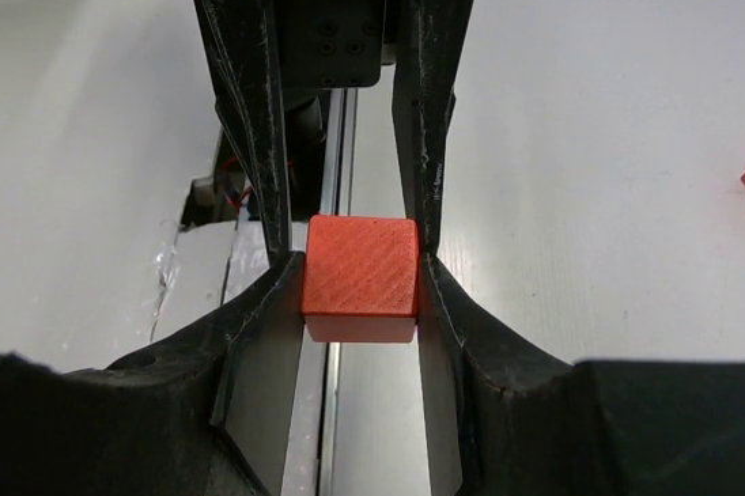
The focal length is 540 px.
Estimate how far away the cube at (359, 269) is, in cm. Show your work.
Actual size ≈ 3.5 cm
Endpoints: (357, 341), (361, 216)
Size in the image = sqrt((361 - 357)^2 + (341 - 216)^2) = 125 px
Distance = focal length * actual size / size in the image = 540 * 3.5 / 125 = 15.1 cm
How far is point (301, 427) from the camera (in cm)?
40.0
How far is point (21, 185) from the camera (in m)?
0.531
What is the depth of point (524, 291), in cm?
46.1
